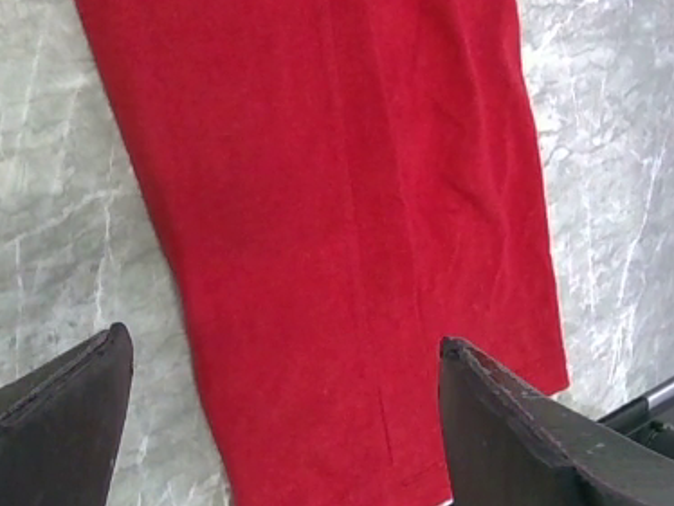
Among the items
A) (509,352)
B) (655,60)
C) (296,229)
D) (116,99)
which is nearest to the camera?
(116,99)

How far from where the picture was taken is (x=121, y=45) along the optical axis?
0.253 m

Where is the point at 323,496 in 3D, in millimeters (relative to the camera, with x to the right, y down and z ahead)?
(-7, 116, 332)

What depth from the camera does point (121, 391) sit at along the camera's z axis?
14.2 centimetres

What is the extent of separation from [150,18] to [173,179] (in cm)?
5.9

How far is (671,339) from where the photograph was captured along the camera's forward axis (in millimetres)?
555

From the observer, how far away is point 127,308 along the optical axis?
26.7 cm

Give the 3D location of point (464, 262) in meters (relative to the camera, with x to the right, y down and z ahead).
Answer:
(0.067, 0.005, 0.377)

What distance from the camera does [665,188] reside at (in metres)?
0.524

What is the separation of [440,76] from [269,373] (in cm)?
16.6

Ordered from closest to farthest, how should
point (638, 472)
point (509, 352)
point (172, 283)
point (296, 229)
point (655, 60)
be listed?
point (638, 472) < point (172, 283) < point (296, 229) < point (509, 352) < point (655, 60)

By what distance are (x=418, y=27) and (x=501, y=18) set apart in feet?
0.204

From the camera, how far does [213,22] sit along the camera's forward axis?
0.272m

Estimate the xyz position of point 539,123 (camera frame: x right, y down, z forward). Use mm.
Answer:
(119, -76, 419)

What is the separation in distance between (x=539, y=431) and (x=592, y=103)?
1.314ft

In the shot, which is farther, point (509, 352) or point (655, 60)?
point (655, 60)

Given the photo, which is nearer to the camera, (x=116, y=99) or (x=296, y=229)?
(x=116, y=99)

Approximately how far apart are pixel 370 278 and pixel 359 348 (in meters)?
0.034

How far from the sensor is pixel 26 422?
9.5 centimetres

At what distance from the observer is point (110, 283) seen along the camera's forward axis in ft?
0.858

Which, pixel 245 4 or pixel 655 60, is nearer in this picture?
pixel 245 4

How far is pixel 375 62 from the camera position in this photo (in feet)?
1.055

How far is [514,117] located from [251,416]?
214mm
